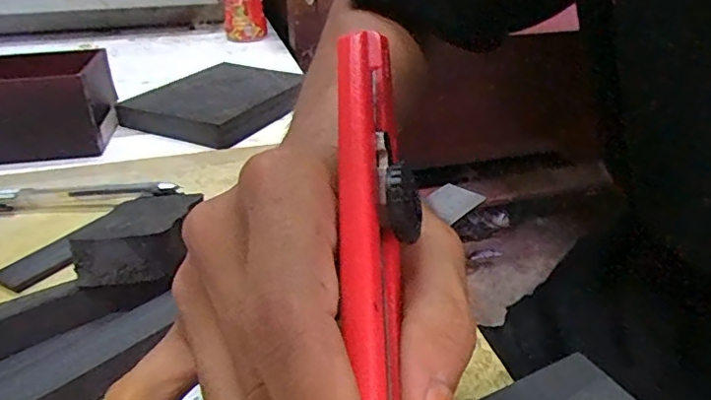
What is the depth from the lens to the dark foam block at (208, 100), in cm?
50.6
